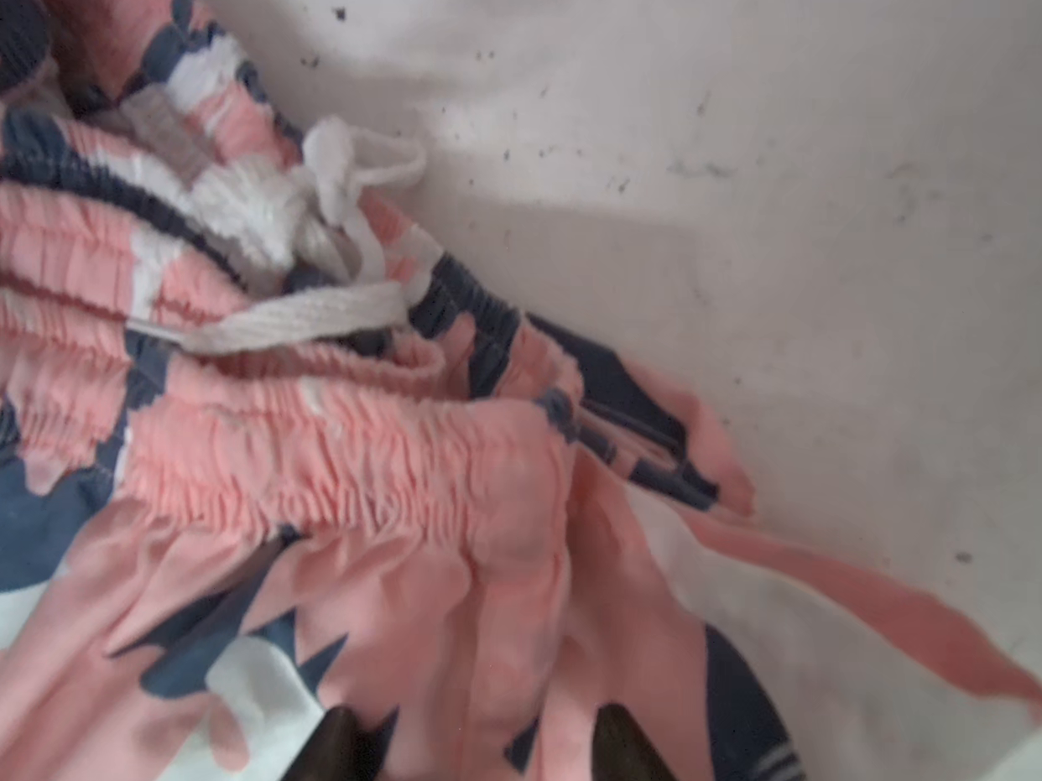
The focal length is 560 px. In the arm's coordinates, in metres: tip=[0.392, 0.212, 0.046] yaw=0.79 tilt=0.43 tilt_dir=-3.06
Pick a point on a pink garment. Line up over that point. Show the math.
Pink garment: at (117, 549)
Spot straight below the gripper: (471, 734)
Error right in the picture ≈ -0.066 m
Error up in the picture ≈ 0.025 m
Picture right, in the arm's axes = (cos(yaw), sin(yaw)) = (cos(0.79), sin(0.79)) = (0.704, 0.710)
Picture up, in the arm's axes = (-sin(yaw), cos(yaw)) = (-0.710, 0.704)
Move = error right × picture right + error up × picture up = -0.066 × (0.704, 0.710) + 0.025 × (-0.710, 0.704) = (-0.064, -0.029) m
New position = tip + move = (0.392, 0.212) + (-0.064, -0.029) = (0.328, 0.183) m
Distance to move = √((-0.064)² + (-0.029)²) = 0.070 m
Already lined up (within 0.02 m)? 0.070 ≥ 0.02, so no
